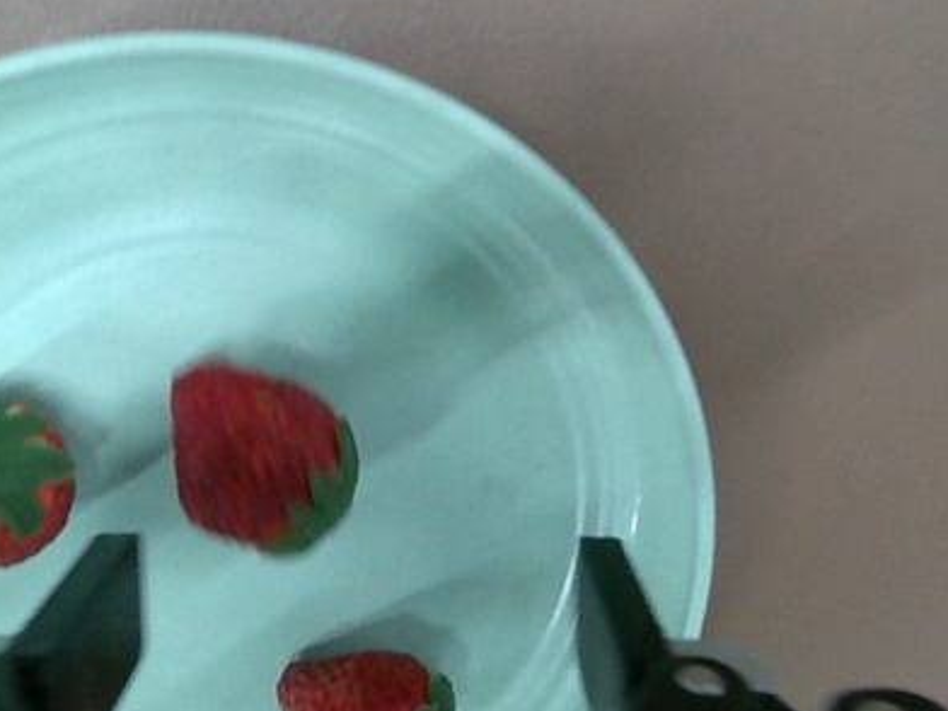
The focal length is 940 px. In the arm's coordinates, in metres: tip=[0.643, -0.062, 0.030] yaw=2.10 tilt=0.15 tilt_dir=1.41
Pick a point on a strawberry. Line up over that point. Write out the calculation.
Strawberry: pixel (262, 451)
Going straight down, the gripper lands at: (353, 511)
Error right in the picture ≈ -0.016 m
Error up in the picture ≈ 0.016 m
Picture right, in the arm's axes = (cos(yaw), sin(yaw)) = (cos(2.10), sin(2.10)) = (-0.505, 0.863)
Picture up, in the arm's axes = (-sin(yaw), cos(yaw)) = (-0.863, -0.505)
Move = error right × picture right + error up × picture up = -0.016 × (-0.505, 0.863) + 0.016 × (-0.863, -0.505) = (-0.006, -0.022) m
Target = tip + move = (0.643, -0.062) + (-0.006, -0.022) = (0.637, -0.084) m
Distance to move = √((-0.006)² + (-0.022)²) = 0.023 m
Lined up before moving (within 0.02 m)? 0.023 ≥ 0.02, so no
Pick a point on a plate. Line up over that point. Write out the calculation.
Plate: pixel (85, 218)
Going straight down, the gripper lands at: (353, 511)
Error right in the picture ≈ -0.049 m
Error up in the picture ≈ 0.060 m
Picture right, in the arm's axes = (cos(yaw), sin(yaw)) = (cos(2.10), sin(2.10)) = (-0.505, 0.863)
Picture up, in the arm's axes = (-sin(yaw), cos(yaw)) = (-0.863, -0.505)
Move = error right × picture right + error up × picture up = -0.049 × (-0.505, 0.863) + 0.060 × (-0.863, -0.505) = (-0.027, -0.073) m
Target = tip + move = (0.643, -0.062) + (-0.027, -0.073) = (0.616, -0.135) m
Distance to move = √((-0.027)² + (-0.073)²) = 0.078 m
Lined up before moving (within 0.02 m)? 0.078 ≥ 0.02, so no
